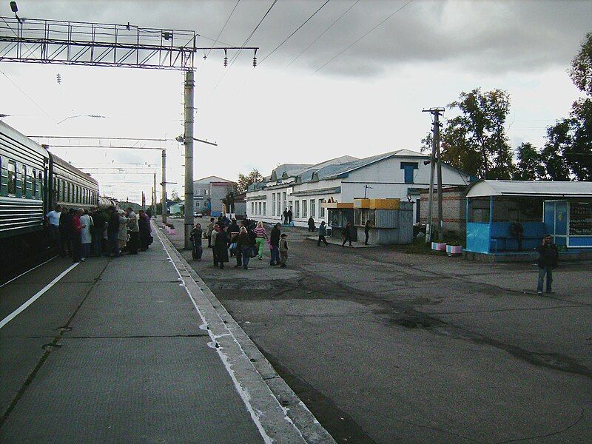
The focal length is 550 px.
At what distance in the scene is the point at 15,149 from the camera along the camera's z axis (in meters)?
14.7

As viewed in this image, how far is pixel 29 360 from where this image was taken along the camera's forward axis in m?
6.32

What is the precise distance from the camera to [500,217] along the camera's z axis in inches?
957

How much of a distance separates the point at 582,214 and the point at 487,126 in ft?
107

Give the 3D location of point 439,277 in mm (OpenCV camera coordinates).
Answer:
(4571, 1783, 17469)

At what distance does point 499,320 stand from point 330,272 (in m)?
8.63

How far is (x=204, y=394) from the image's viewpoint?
531cm

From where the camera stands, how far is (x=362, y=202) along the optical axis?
33094 mm

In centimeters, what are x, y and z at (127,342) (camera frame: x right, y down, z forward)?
(-226, 162, 736)

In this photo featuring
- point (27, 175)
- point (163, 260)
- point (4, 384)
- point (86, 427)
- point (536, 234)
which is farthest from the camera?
point (536, 234)

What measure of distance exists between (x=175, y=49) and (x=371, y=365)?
62.0 feet

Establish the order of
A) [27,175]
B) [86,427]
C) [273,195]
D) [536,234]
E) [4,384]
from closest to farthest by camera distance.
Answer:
1. [86,427]
2. [4,384]
3. [27,175]
4. [536,234]
5. [273,195]

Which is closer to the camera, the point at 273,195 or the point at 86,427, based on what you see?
the point at 86,427

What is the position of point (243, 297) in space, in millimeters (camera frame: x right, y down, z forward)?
(-1234, 1752, 12766)

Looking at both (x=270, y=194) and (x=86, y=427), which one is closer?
(x=86, y=427)

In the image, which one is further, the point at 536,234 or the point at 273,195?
the point at 273,195

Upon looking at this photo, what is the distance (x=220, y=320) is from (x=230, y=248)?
40.9ft

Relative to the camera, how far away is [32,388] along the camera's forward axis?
5359mm

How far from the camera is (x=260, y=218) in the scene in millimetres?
71812

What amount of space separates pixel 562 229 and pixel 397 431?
21277 millimetres

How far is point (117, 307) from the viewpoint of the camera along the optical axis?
9.93 m

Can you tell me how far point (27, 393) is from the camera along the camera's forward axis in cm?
520

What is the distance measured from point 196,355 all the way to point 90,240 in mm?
12774
